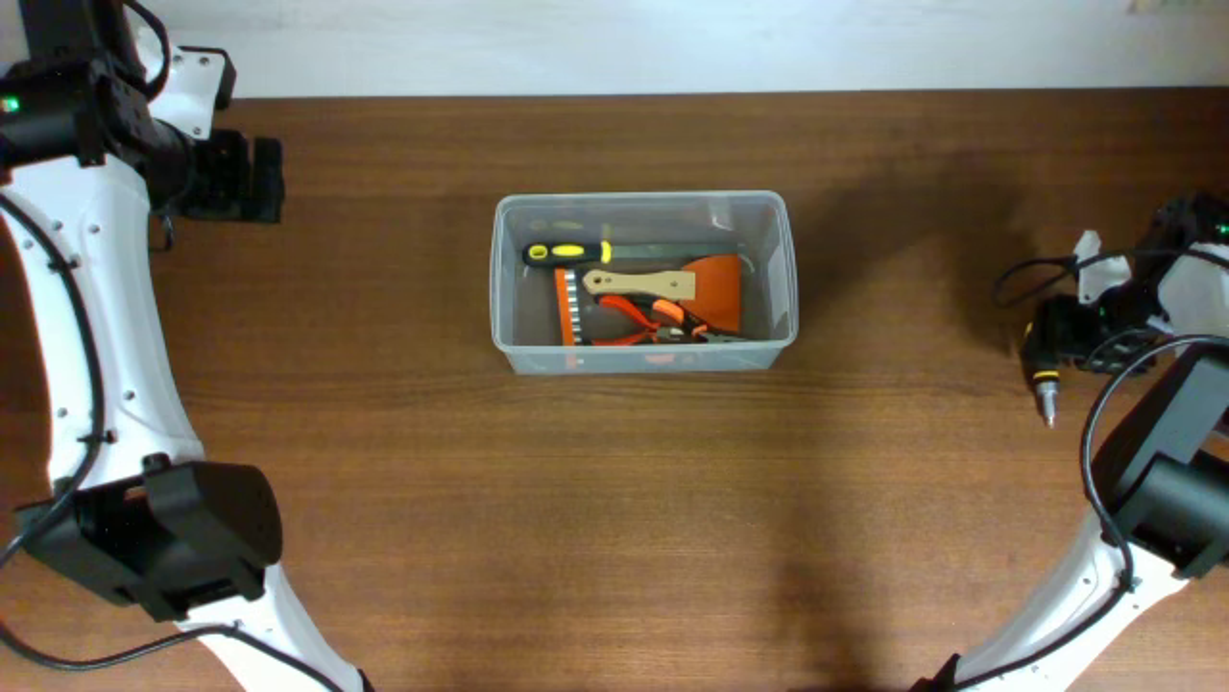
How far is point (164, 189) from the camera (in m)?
0.606
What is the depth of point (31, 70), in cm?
53.1
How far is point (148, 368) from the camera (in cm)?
47.3
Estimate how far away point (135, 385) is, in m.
0.459
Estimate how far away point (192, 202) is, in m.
0.657
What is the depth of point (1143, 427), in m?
0.563
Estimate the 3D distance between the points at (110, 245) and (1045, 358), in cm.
82.0
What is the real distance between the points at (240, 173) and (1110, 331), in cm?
77.3
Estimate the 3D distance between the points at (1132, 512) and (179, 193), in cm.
68.1
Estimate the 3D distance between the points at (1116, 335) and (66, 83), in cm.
85.2
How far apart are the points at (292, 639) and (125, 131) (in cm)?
33.8
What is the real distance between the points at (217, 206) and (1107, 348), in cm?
80.1
